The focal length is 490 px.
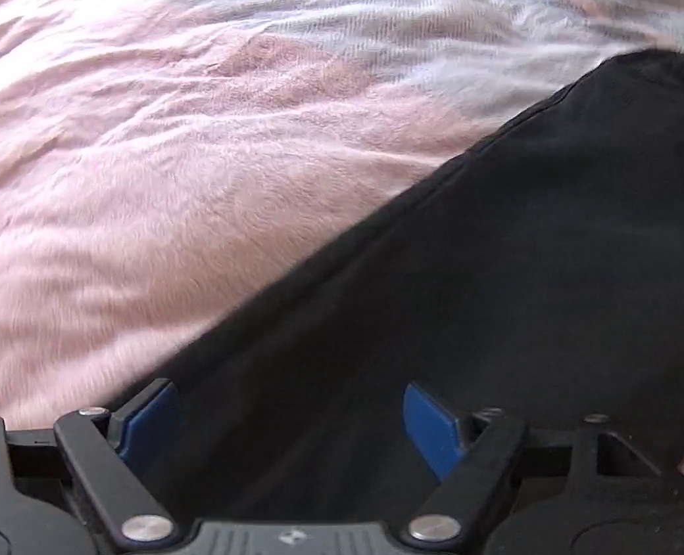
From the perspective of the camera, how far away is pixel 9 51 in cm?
41.1

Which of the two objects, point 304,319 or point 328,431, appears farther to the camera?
point 304,319

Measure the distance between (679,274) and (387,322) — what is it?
0.161m

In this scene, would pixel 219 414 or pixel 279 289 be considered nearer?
pixel 219 414

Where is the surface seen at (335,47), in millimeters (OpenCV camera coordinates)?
(-2, -184, 365)

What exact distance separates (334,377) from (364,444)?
34 mm

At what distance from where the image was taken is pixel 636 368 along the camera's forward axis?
194mm

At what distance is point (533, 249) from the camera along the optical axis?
0.246m

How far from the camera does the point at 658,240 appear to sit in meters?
0.233

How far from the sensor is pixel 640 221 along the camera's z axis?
0.243 meters

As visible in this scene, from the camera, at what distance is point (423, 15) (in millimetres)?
387

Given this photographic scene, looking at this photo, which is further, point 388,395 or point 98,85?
point 98,85

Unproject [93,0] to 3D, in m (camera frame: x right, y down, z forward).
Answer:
(-0.283, -0.327, 0.454)

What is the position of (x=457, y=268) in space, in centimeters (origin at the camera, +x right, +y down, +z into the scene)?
(5.9, -0.4, 24.6)

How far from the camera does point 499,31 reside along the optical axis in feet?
1.265

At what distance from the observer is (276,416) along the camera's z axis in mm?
210

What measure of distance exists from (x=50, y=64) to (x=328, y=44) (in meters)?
0.269

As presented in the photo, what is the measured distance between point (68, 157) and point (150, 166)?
0.253 ft

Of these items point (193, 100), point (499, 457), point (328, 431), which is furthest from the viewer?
point (193, 100)

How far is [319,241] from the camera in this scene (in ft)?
0.883

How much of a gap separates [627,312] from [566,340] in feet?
0.120

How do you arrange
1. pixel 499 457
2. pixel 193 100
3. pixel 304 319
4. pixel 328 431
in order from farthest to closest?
pixel 193 100, pixel 304 319, pixel 328 431, pixel 499 457

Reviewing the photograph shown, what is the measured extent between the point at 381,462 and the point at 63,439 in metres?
0.146
